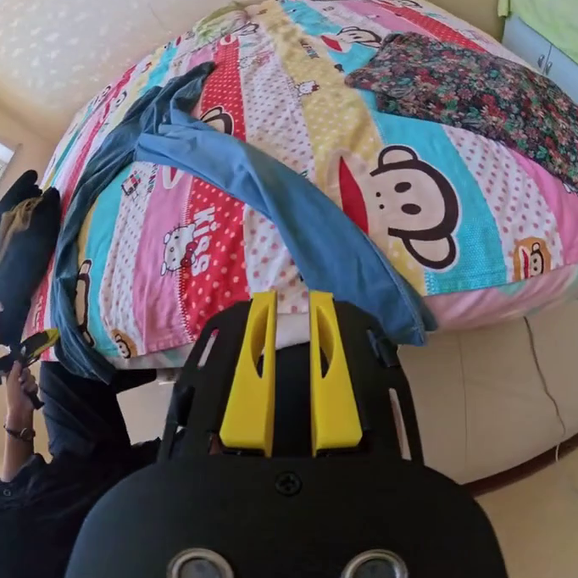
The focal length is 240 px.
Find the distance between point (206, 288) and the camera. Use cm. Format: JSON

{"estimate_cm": 28.6}

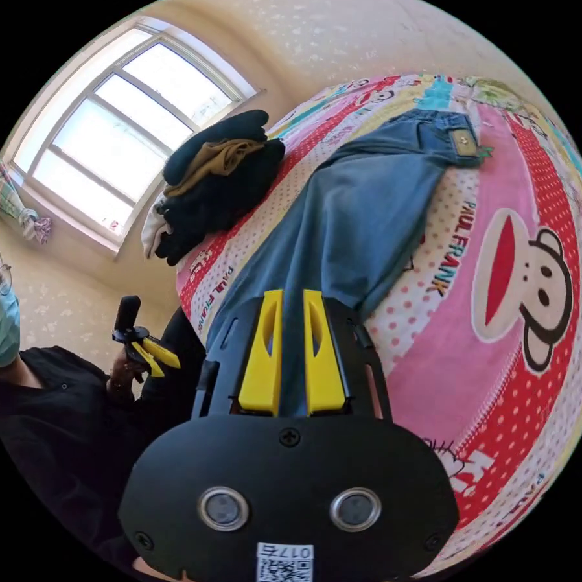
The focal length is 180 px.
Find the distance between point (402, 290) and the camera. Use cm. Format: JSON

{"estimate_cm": 17.7}

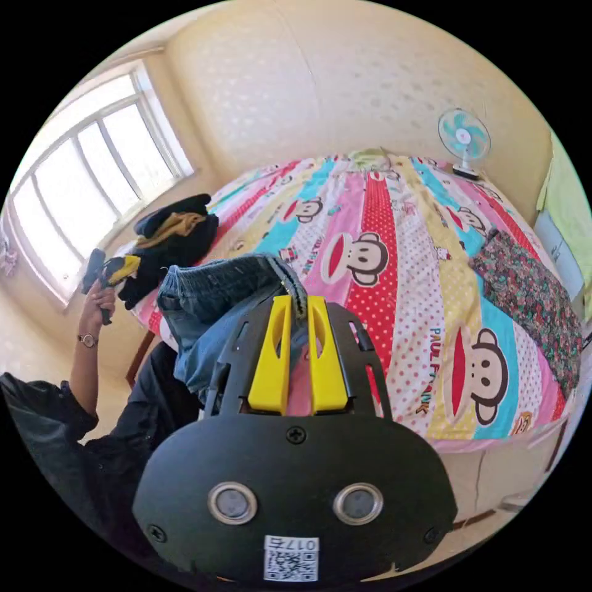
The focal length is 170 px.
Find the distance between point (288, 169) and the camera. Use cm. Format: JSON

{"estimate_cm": 103.7}

